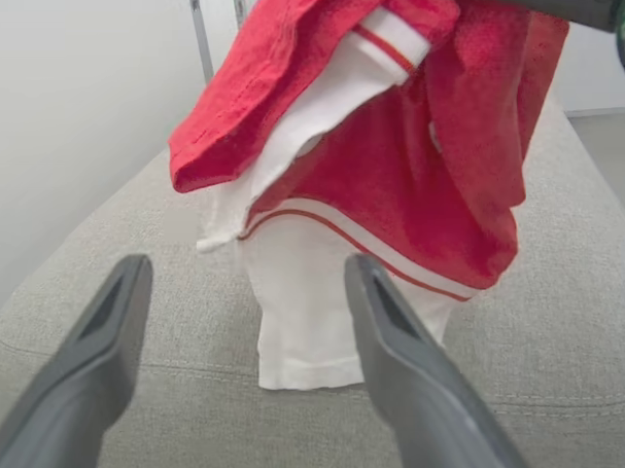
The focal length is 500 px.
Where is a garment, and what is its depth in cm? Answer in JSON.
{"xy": [379, 133], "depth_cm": 23.2}
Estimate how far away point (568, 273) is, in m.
0.329
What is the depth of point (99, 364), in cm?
7.8
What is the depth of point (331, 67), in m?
0.190
